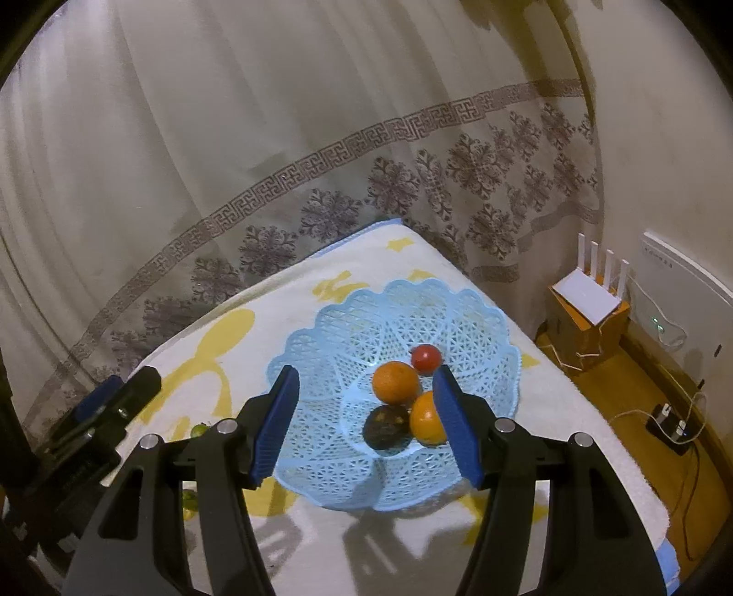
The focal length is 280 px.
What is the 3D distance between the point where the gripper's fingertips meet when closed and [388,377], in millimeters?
96

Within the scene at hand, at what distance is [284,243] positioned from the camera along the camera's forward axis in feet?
1.958

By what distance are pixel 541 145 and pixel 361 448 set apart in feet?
2.766

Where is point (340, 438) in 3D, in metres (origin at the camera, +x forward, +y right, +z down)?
(0.226, -0.021, 0.121)

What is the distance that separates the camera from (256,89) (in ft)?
1.327

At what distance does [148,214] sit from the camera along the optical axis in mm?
459

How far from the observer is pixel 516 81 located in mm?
478

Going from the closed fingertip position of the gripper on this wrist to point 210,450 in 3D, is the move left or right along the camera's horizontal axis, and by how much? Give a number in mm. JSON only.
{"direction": "left", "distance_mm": 45}

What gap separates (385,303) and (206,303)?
517mm

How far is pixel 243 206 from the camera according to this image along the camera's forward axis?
0.524m

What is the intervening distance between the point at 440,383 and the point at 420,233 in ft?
1.858

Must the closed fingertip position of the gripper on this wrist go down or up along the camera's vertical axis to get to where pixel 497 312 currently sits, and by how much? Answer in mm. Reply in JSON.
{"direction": "up", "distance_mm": 27}

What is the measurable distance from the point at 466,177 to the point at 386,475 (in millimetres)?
560

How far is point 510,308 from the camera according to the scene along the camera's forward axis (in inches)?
27.69

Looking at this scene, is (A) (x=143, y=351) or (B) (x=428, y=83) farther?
(A) (x=143, y=351)

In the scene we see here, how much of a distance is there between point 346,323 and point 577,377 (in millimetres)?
898

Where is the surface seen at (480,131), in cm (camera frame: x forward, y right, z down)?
(44.4, 22.8, -32.9)

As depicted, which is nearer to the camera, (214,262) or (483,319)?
(483,319)

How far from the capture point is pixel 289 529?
177 millimetres

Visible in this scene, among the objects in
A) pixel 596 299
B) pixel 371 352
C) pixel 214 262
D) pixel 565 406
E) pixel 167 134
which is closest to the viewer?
pixel 565 406

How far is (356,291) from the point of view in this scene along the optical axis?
295 millimetres

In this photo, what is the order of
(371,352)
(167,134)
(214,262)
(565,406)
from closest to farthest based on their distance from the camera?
1. (565,406)
2. (371,352)
3. (167,134)
4. (214,262)

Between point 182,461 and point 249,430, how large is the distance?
2.5 centimetres

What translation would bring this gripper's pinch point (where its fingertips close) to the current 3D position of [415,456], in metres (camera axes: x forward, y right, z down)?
(0.059, 0.038, 0.083)

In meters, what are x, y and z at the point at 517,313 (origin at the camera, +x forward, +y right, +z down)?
(0.752, 0.461, 0.041)

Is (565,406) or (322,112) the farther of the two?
(322,112)

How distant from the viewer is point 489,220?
567 mm
